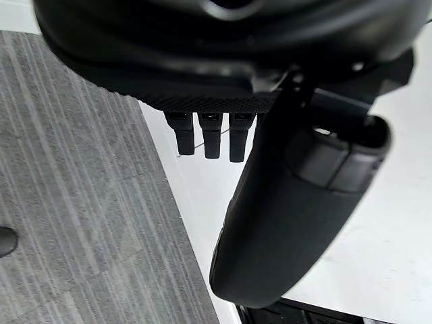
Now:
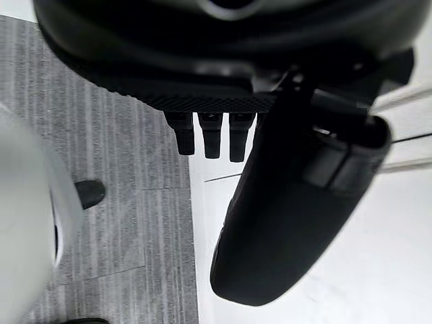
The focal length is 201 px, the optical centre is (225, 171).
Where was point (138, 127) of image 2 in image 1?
[92, 120]
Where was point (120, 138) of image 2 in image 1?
[77, 134]
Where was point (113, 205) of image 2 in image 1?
[92, 202]
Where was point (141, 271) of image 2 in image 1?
[141, 255]
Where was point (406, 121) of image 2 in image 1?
hidden
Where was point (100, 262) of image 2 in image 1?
[97, 258]
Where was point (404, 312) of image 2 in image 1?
hidden
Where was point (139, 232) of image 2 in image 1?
[127, 221]
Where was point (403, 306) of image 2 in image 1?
hidden
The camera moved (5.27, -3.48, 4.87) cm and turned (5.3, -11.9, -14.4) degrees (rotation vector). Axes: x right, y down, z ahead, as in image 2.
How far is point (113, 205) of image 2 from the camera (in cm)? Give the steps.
Match in image 1: (92, 202)
Lens distortion: small
Without the rotation = (92, 202) rotated by (-5.3, 11.9, 14.4) degrees = (139, 191)
Shift in x = 139 - 113 = 26 px
Pixels from centre = 139 - 225 = -86 px
Depth = (focal length · move right - pixels from centre · move ahead) / shift = (201 · 5.27 - (-86) · 4.87) / 26 = (1059.27 - (-418.82)) / 26 = 1478.09 / 26 = 56.8 cm
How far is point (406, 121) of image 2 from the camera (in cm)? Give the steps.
Match in image 1: hidden, so can't triangulate
Depth ≈ 21.1 cm
